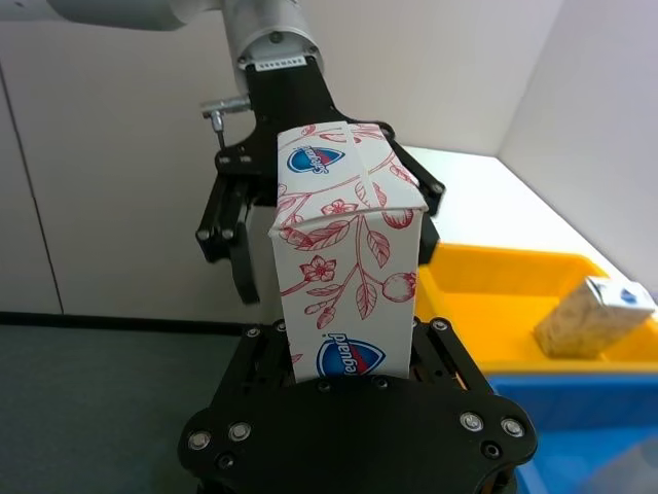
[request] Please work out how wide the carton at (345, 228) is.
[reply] 3.7cm
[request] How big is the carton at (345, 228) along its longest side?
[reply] 8.4cm
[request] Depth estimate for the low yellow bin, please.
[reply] 49.4cm
